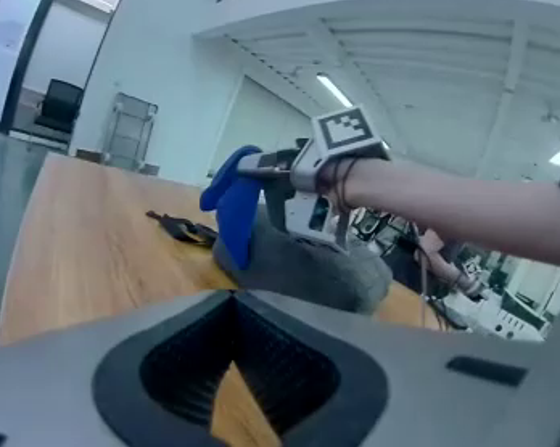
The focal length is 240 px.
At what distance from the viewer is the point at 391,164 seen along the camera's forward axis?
0.796ft

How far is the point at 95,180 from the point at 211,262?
407mm

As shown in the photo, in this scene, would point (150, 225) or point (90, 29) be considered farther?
point (90, 29)

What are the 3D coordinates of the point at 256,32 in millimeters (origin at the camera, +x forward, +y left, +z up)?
(2865, 236, 2774)

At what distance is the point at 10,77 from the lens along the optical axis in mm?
1580

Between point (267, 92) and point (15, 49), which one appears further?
point (267, 92)

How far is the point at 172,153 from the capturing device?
3.65m

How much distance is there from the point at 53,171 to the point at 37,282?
422mm

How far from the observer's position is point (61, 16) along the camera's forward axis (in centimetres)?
165.8

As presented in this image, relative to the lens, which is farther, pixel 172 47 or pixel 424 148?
pixel 424 148

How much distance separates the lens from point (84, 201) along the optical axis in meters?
0.42

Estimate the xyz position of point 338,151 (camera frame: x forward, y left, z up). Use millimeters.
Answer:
(255, -65, 75)

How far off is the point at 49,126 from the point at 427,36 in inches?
173.61

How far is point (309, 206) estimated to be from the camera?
0.909 feet

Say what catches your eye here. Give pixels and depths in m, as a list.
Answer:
- blue cloth (234, 205): 0.349 m
- backpack (312, 267): 0.367 m

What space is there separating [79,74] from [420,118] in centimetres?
555.9

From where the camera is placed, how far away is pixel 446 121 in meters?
3.49

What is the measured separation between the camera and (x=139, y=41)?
2.40 meters
